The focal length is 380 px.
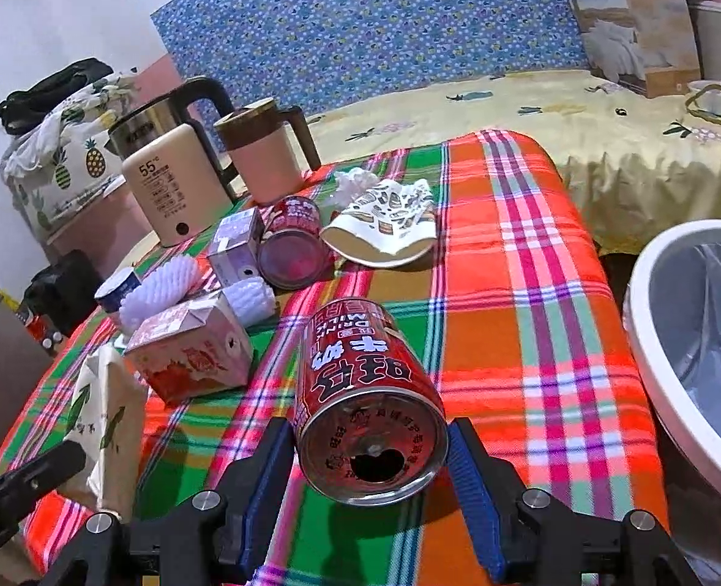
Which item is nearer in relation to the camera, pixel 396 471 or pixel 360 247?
pixel 396 471

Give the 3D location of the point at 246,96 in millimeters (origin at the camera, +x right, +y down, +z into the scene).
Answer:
(-484, -855, 1411)

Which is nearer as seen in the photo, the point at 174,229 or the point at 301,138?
the point at 301,138

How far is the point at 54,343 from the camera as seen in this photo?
36.94 inches

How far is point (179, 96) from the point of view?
1.487 feet

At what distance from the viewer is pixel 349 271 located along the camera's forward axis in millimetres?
285

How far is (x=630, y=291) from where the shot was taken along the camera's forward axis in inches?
6.88

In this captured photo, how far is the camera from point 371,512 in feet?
0.441

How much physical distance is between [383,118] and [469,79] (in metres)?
0.480

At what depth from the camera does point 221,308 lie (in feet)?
0.701

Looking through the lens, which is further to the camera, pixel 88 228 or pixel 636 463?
pixel 88 228

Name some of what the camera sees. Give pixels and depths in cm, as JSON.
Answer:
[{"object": "white-rimmed trash bin", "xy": [676, 394], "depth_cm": 11.8}, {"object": "kettle", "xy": [163, 171], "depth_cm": 46.2}, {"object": "crushed paper cup", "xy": [380, 220], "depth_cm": 28.5}, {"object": "pink mug", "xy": [266, 150], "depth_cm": 45.1}, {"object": "red drink can", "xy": [369, 397], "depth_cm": 10.0}, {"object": "purple carton", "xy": [236, 242], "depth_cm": 27.1}]

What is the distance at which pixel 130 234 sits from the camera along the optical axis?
3.574 feet

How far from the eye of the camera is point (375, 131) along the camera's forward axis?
3.273ft

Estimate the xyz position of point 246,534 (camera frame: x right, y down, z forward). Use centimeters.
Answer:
(-2.4, 4.8, 6.3)

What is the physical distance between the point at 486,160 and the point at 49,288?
4.083 feet

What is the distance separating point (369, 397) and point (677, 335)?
0.291m

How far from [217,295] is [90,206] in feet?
3.721
